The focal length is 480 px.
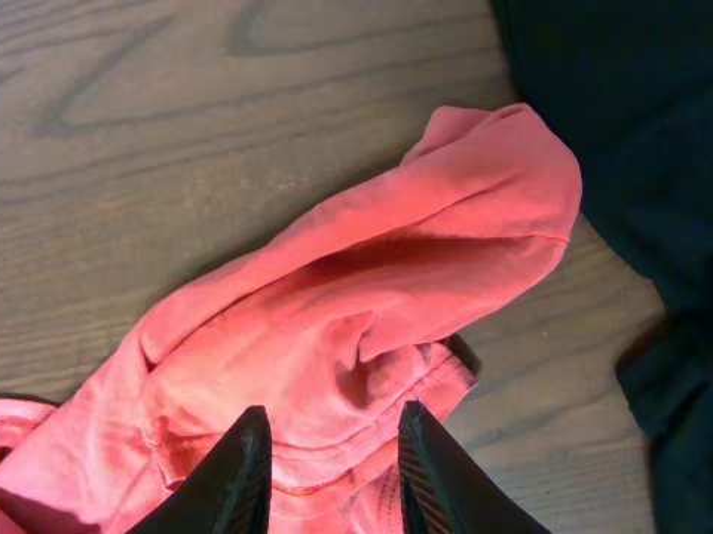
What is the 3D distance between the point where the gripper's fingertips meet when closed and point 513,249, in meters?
0.155

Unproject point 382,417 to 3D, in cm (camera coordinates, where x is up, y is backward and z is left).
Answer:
(-7.5, -24.2, -1.3)

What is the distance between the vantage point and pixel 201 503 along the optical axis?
0.190 feet

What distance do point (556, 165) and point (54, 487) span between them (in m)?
0.325

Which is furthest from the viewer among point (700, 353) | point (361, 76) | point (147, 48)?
point (147, 48)

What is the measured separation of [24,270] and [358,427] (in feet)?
0.768

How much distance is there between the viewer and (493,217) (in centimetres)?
22.4

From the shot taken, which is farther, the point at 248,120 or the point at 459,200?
the point at 248,120

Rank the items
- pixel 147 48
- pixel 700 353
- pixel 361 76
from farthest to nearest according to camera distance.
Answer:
pixel 147 48, pixel 361 76, pixel 700 353

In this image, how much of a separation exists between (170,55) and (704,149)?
0.950 ft

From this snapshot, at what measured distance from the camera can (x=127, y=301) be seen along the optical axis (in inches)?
11.15

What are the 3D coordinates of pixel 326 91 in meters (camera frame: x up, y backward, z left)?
(0.098, -0.268, 0.017)

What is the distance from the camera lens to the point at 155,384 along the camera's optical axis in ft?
0.839

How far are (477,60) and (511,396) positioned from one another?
175 mm

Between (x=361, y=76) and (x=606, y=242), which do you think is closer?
(x=606, y=242)

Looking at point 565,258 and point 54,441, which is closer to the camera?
point 565,258

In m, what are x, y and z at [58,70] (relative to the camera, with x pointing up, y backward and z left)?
(0.126, -0.297, 0.191)

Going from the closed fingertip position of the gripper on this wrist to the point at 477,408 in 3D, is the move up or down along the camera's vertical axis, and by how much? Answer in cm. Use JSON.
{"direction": "down", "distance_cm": 3.8}

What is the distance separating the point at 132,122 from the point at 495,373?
0.835 feet

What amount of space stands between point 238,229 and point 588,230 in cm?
18.5

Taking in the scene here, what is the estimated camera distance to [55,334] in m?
0.291

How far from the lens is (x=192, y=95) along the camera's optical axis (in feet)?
0.921

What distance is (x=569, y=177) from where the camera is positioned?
0.716 ft

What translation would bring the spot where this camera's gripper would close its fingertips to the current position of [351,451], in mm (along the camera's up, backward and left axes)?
(-59, -149, -2)

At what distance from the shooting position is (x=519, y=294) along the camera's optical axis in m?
0.248

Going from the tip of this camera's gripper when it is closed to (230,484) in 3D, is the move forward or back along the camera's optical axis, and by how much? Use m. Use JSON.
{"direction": "back", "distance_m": 0.032}

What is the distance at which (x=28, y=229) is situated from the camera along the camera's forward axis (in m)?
0.296
